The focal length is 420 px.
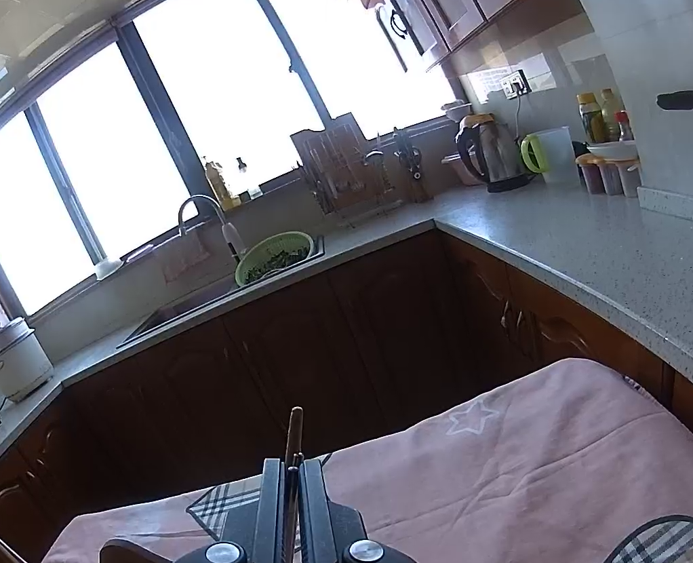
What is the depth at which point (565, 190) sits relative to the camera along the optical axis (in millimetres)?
885

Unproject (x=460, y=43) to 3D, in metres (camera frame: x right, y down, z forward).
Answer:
(0.332, -0.672, 0.998)

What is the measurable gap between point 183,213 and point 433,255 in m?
1.09

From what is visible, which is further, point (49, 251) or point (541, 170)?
point (49, 251)

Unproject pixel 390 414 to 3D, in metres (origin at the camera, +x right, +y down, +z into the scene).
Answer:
(0.145, 0.413, 1.272)

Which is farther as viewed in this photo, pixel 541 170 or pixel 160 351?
pixel 160 351

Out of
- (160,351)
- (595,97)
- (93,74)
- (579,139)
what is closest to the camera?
(595,97)

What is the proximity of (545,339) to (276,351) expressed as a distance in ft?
2.58

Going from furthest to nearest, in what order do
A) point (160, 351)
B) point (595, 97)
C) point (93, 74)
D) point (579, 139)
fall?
1. point (93, 74)
2. point (160, 351)
3. point (579, 139)
4. point (595, 97)

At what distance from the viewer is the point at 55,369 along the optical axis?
144.7 cm

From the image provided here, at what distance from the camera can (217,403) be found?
1226 millimetres

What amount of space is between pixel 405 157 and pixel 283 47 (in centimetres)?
79.5

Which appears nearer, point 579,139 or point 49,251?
point 579,139

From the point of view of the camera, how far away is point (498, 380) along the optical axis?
3.380 feet

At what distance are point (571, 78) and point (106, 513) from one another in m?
1.36

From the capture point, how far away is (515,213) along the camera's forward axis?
86.2 centimetres

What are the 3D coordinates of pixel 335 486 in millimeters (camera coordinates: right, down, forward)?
(-6, 192, 361)

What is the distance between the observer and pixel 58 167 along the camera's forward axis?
1.60 metres

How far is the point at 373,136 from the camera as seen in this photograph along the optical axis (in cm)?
174.0

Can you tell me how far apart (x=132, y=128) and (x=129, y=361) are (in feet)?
3.65

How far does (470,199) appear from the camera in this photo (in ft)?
3.89

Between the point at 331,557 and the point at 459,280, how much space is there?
3.636 feet

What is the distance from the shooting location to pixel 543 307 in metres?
0.62
